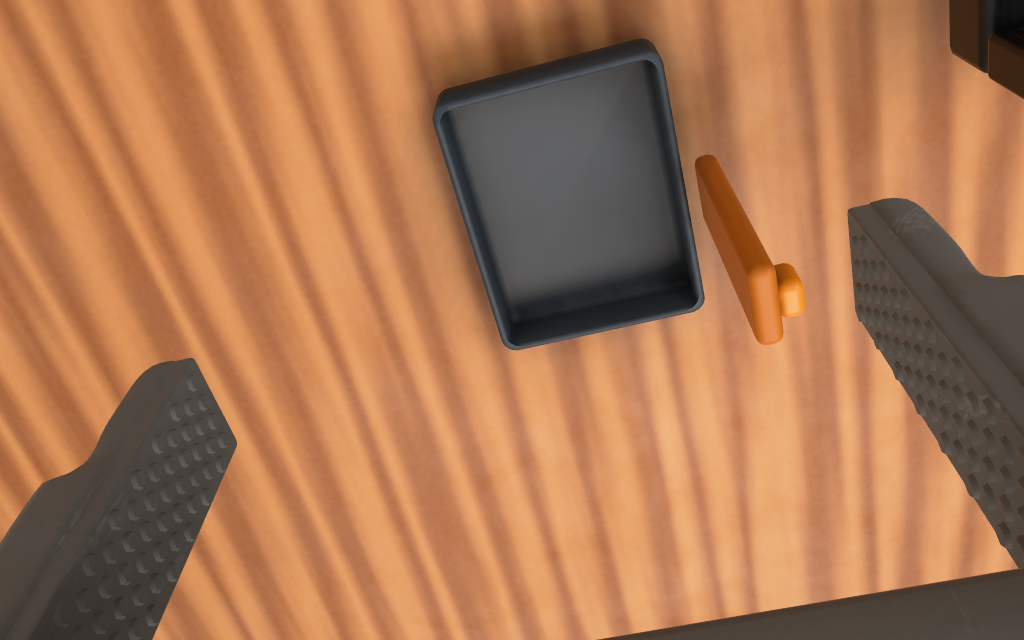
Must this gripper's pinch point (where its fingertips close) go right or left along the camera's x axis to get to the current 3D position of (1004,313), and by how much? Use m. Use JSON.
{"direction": "right", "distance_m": 0.057}

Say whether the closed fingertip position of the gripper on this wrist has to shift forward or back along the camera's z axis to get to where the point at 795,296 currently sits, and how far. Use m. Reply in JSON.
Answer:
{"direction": "forward", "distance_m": 0.094}

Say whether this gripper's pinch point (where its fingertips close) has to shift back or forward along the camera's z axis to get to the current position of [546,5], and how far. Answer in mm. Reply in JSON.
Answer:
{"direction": "forward", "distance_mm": 164}

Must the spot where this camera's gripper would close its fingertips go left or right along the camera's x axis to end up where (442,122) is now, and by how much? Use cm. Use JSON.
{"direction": "left", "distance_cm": 2.6}

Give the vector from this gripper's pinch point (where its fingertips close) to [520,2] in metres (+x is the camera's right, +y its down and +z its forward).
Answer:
(0.002, -0.114, 0.164)

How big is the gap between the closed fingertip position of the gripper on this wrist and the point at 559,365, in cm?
24.2

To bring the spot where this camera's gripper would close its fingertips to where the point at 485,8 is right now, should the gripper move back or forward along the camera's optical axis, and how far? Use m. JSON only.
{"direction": "forward", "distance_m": 0.165}

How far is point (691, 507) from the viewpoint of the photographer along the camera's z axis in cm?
43.6

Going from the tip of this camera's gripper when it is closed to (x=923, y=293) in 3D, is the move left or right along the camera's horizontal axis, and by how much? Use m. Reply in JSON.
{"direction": "right", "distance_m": 0.052}

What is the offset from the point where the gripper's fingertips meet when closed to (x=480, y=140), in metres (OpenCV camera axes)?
(-0.013, -0.070, 0.186)

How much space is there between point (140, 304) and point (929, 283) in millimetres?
337

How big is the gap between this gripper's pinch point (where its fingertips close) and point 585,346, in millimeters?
238

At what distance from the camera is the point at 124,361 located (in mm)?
396

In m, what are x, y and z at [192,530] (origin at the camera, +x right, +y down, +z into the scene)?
(-0.051, 0.033, 0.143)

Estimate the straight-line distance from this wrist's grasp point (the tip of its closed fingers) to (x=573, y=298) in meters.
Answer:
0.222

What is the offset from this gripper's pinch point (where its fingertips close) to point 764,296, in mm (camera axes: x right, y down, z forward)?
(68, -9, 93)

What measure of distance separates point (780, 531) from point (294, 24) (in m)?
0.319

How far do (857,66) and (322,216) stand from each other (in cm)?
21.0

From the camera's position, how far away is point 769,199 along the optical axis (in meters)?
0.355

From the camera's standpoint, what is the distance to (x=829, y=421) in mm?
410
